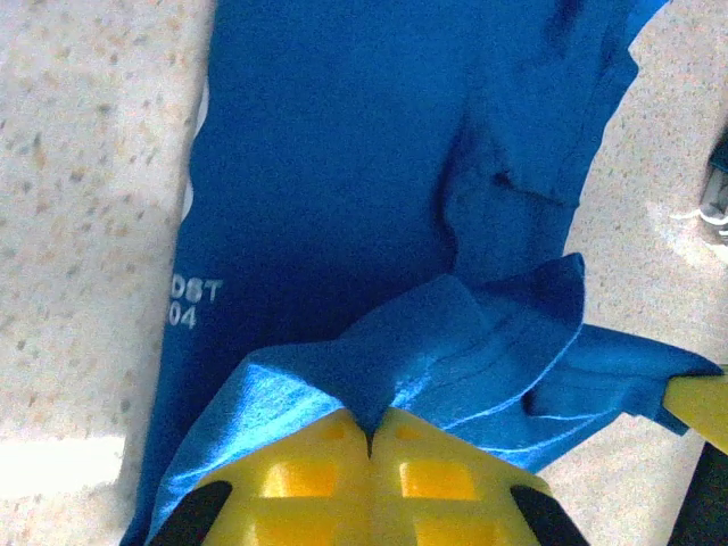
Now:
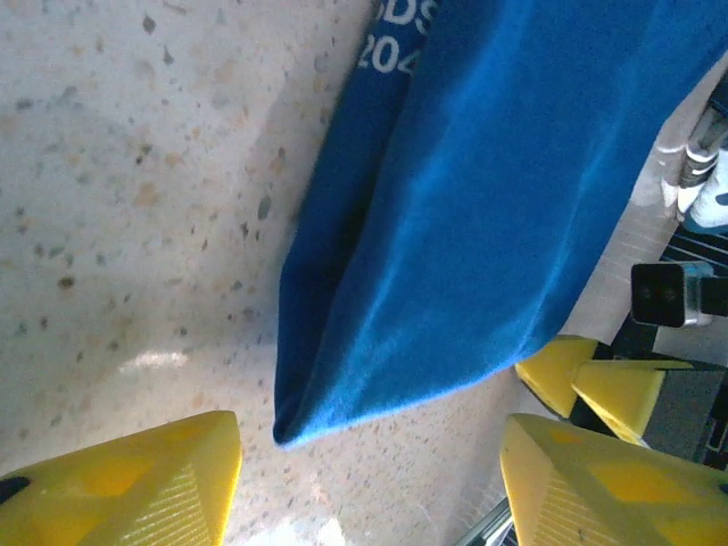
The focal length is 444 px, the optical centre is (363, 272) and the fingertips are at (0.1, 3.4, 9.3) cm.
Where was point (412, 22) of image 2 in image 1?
[183, 294]
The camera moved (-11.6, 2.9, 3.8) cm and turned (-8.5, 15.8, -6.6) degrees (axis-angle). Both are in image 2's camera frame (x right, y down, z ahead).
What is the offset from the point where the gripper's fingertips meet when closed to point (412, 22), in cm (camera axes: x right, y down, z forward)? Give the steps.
Match in image 1: (183, 294)
Lens distortion: small
With the camera's turn undone = (183, 294) rotated by (8.5, -15.8, 6.6) degrees = (18, 193)
Parallax in x = 18 - 412 = -394 px
Pixels from centre = 18 - 363 = -345 px
Depth = (focal length * move right - pixels from centre * move ahead) / parallax = (444 * (-11.6) - (-345) * 3.8) / (-394) = (-5150.4 - (-1311)) / (-394) = -3839.4 / (-394) = 9.7 cm
Right of the camera = (x - centre x) * depth / focal length = (412 - 363) * 9.7 / 444 = 1.1 cm
Down from the camera = (y - centre y) * depth / focal length = (22 - 272) * 9.7 / 444 = -5.5 cm
From the fingertips = (right, down, depth) - fingertips = (1.1, -5.5, 9.7) - (0.1, 3.4, 9.3) = (1.0, -8.9, 0.4) cm
Between the fingers? no
